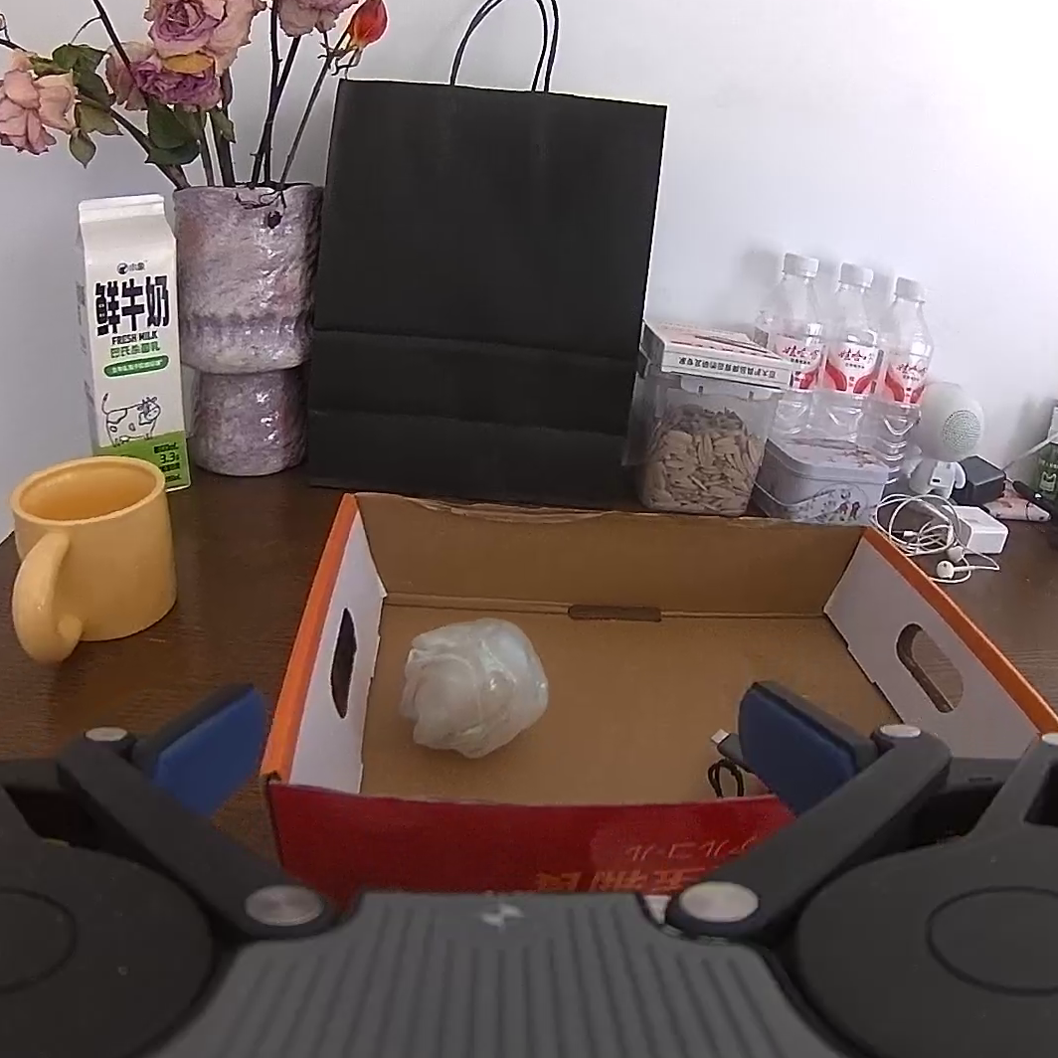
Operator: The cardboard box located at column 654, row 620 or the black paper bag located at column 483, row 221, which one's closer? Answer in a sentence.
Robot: The cardboard box is nearer.
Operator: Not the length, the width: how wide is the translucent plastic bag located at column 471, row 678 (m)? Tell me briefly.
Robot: Roughly 0.064 m.
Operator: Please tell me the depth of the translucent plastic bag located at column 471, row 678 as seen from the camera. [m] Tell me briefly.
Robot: Approximately 0.303 m.
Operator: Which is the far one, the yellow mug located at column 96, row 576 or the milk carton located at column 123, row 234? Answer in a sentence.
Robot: The milk carton is further.
